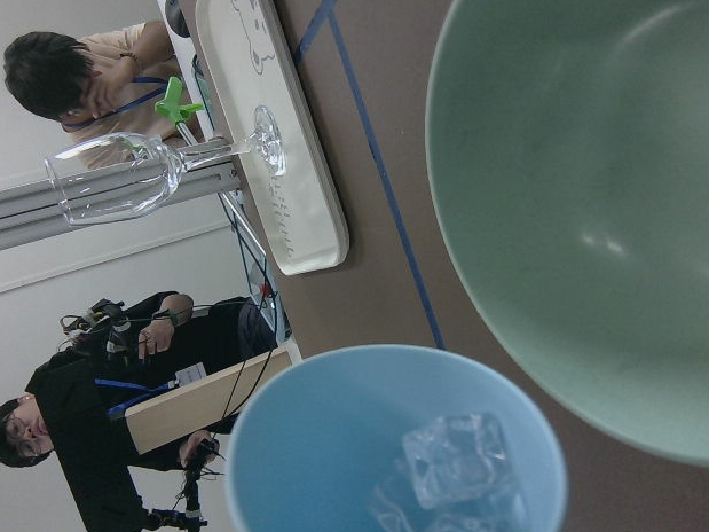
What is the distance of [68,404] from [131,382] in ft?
0.775

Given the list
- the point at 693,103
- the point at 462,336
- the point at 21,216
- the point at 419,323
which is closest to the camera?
the point at 693,103

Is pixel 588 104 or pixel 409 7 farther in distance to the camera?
pixel 409 7

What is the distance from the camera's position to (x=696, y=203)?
15.9 centimetres

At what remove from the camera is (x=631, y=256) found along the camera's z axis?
0.179 m

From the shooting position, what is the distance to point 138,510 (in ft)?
3.873

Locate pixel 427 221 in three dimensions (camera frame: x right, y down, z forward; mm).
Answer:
(43, -26, 314)

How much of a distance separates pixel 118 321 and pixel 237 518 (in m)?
1.230

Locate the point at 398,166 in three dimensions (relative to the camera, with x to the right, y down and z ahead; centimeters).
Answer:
(2.6, -6.0, 32.5)

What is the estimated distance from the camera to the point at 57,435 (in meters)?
1.130

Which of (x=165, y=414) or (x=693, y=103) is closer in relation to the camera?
(x=693, y=103)

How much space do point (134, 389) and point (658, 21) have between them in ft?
4.540

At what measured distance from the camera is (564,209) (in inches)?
7.27

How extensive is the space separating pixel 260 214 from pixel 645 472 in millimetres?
475

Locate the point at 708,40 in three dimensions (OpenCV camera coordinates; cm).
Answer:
(9.7, -6.1, 14.5)

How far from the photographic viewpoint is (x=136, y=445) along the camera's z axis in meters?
1.190

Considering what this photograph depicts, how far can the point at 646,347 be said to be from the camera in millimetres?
167

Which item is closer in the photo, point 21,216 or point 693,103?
point 693,103

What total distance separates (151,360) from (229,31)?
111.2cm

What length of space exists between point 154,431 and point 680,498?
118.7 centimetres

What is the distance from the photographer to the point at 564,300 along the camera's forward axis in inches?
7.17

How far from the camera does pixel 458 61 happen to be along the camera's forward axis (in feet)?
0.535

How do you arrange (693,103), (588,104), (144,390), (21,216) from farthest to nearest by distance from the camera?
1. (144,390)
2. (21,216)
3. (588,104)
4. (693,103)
